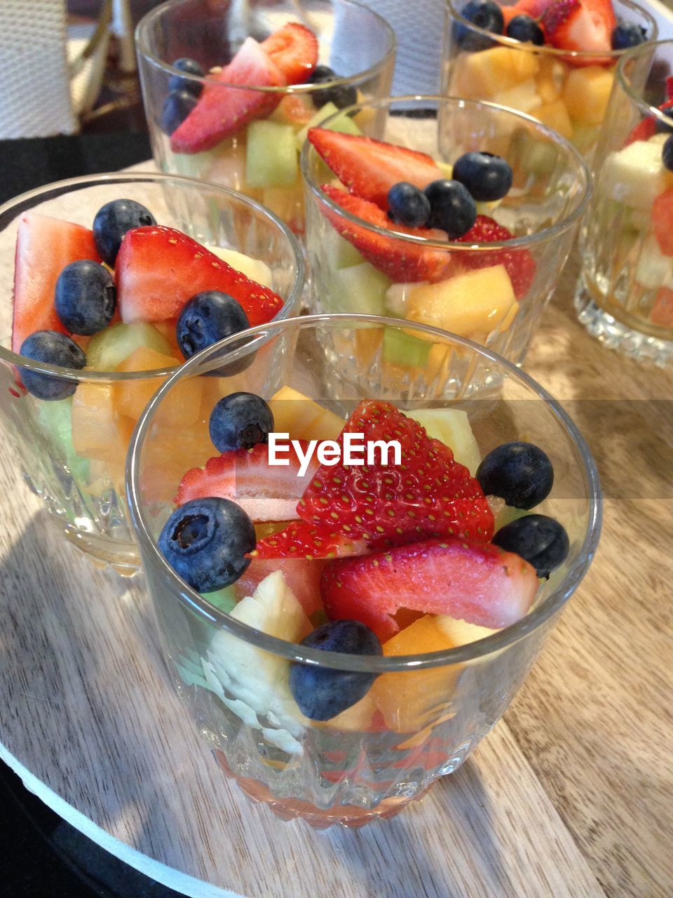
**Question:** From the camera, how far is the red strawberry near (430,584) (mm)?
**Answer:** The depth is 238 millimeters.

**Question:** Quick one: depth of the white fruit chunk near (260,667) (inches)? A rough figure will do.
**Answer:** 9 inches.

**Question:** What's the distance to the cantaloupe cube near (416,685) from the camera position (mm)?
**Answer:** About 227 millimeters from the camera.

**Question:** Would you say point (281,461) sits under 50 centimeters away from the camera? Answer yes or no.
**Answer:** Yes

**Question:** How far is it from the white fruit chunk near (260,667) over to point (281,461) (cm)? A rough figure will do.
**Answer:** About 5 centimeters.

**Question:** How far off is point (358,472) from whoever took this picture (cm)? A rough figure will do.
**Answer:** Its depth is about 25 centimeters.

